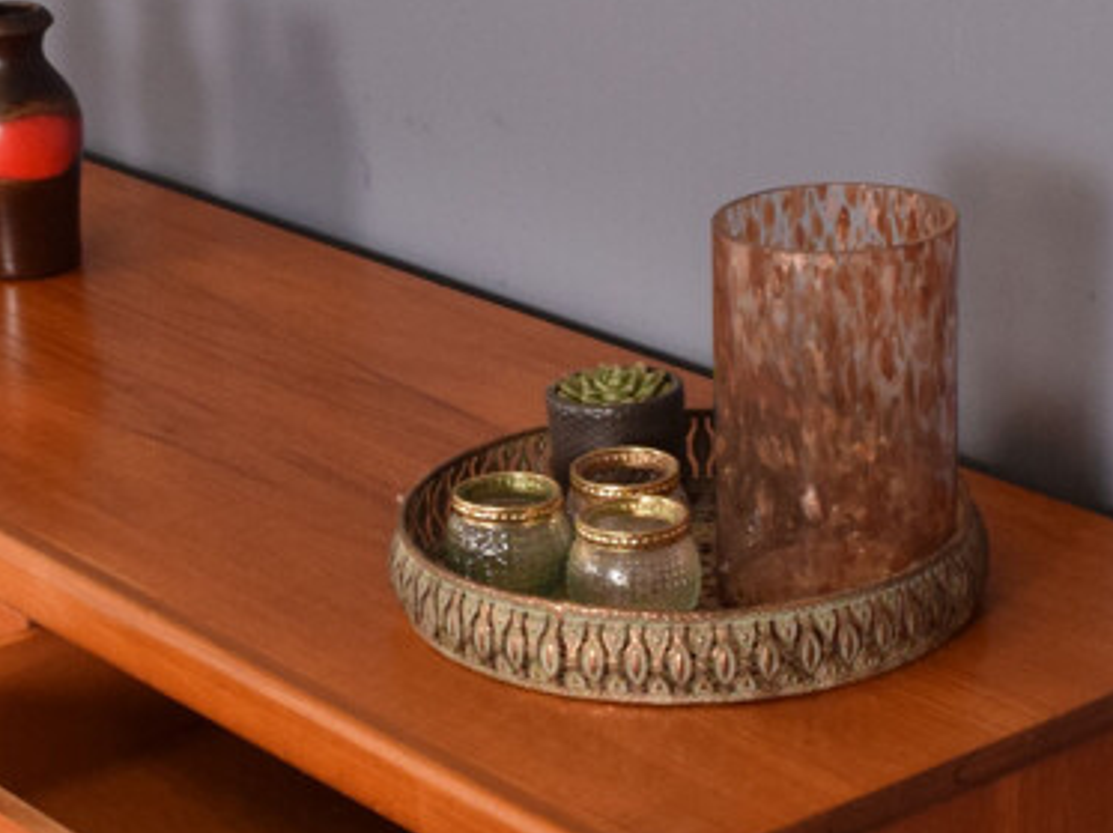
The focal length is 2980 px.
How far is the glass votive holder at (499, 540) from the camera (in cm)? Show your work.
Edge pixels: (444, 534), (571, 534)
Actual size ≈ 5.7 cm
Size in pixels = 571 - 444 = 127 px
Distance from the camera = focal length * actual size / size in pixels = 2980 * 5.7 / 127 = 133.7 cm
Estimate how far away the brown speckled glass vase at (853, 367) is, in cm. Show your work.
Edge pixels: (834, 181), (837, 595)
Actual size ≈ 18.4 cm
Size in pixels = sqrt((837 - 834)^2 + (595 - 181)^2) = 414 px
Distance from the camera = focal length * actual size / size in pixels = 2980 * 18.4 / 414 = 132.4 cm
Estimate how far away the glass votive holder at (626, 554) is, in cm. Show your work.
Edge pixels: (567, 555), (700, 555)
Actual size ≈ 5.9 cm
Size in pixels = 700 - 567 = 133 px
Distance from the camera = focal length * actual size / size in pixels = 2980 * 5.9 / 133 = 132.2 cm
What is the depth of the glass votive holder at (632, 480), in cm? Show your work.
Edge pixels: (567, 488), (681, 467)
Actual size ≈ 5.3 cm
Size in pixels = sqrt((681 - 567)^2 + (488 - 467)^2) = 116 px
Distance from the camera = focal length * actual size / size in pixels = 2980 * 5.3 / 116 = 136.2 cm
